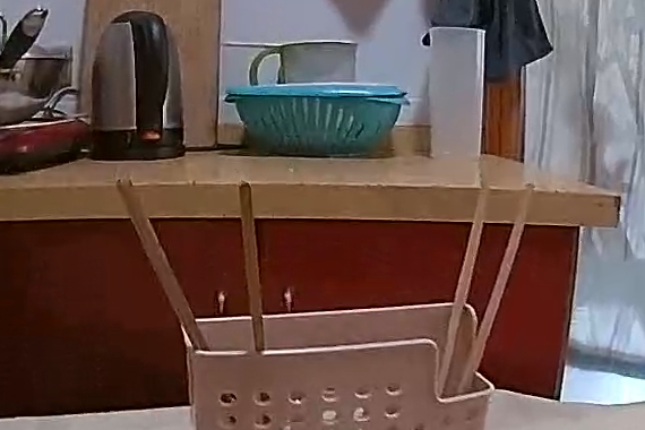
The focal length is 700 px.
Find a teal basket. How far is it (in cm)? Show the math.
Position in the image: (315, 120)
Opposite edges: (241, 120), (396, 120)
Apparent size = 396 - 241 = 155 px
Physical size: about 23.5 cm
Depth = focal length * physical size / apparent size = 700 * 23.5 / 155 = 106.1 cm
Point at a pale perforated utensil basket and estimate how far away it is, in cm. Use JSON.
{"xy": [352, 380], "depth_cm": 37.6}
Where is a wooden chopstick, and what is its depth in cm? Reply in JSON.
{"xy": [188, 324], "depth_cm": 36.0}
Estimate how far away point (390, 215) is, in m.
0.720
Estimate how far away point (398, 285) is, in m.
0.759
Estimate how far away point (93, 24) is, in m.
1.173
